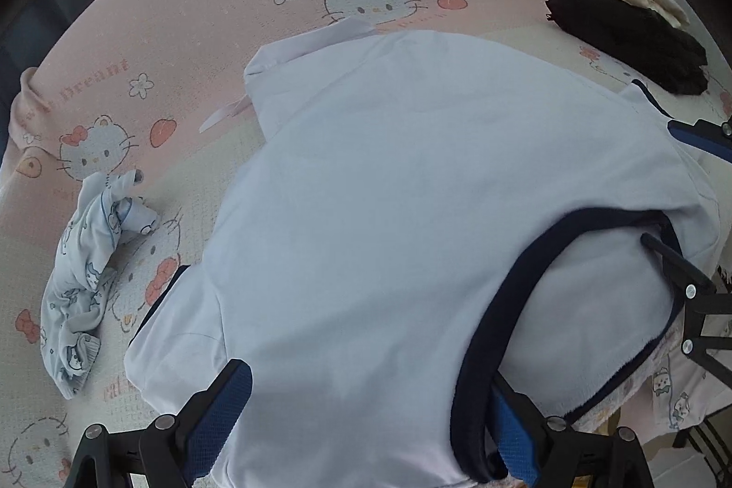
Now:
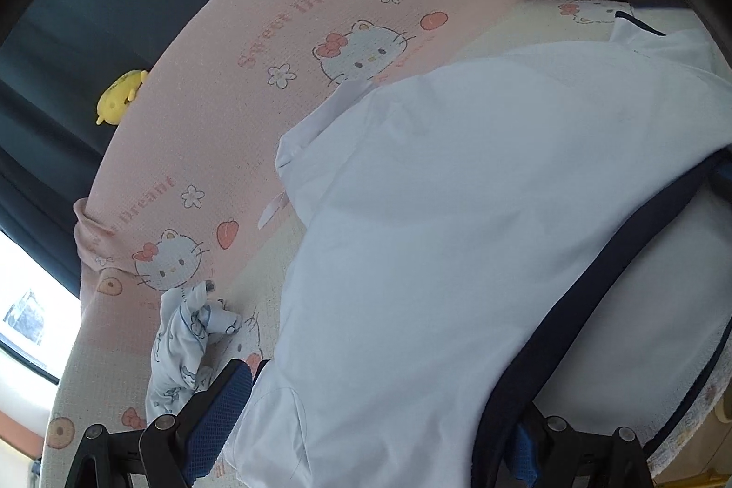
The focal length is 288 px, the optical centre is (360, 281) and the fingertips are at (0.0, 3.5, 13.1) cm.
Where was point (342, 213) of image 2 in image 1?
[317, 130]
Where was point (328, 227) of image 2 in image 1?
[297, 139]
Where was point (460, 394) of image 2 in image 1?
[427, 332]
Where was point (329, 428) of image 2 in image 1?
[262, 343]
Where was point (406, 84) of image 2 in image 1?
[419, 34]
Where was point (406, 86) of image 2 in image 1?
[418, 36]
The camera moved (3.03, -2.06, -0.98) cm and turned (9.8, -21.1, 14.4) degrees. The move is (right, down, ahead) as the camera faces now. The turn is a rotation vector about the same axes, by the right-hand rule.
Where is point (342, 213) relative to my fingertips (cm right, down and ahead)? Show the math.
Match in image 1: (317, 130)
Lens distortion: too large to triangulate
Depth ~ 18.7 cm
Right of the camera = (x - centre x) * depth / focal length = (342 - 360) * 18.7 / 288 = -1.2 cm
Down from the camera = (y - centre y) * depth / focal length = (213 - 281) * 18.7 / 288 = -4.4 cm
From the fingertips = (right, down, depth) - fingertips = (-1.2, -4.4, 18.7) - (0.0, 3.5, 13.1) = (-1.2, -7.9, 5.6) cm
Is that point where the fingertips would close? no
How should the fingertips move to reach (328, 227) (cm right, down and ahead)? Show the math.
Match in image 1: (297, 139)
Lens distortion: too large to triangulate
Depth ~ 19.1 cm
Right of the camera = (x - centre x) * depth / focal length = (328 - 360) * 19.1 / 288 = -2.1 cm
Down from the camera = (y - centre y) * depth / focal length = (227 - 281) * 19.1 / 288 = -3.6 cm
From the fingertips = (right, down, depth) - fingertips = (-2.1, -3.6, 19.1) - (0.0, 3.5, 13.1) = (-2.1, -7.1, 6.0) cm
Is that point where the fingertips would close? no
